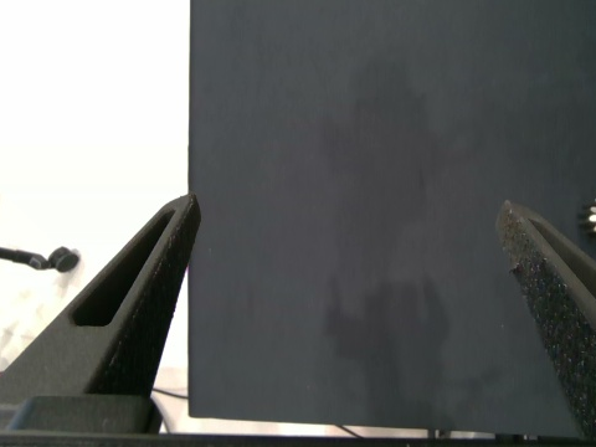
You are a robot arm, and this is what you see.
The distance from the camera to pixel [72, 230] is 145 cm.
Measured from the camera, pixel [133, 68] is 145 cm away.
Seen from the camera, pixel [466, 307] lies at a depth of 42 cm.
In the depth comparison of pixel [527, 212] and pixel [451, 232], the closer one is pixel [527, 212].
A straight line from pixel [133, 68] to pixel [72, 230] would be 61 cm long.
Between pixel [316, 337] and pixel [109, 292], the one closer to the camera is pixel [109, 292].
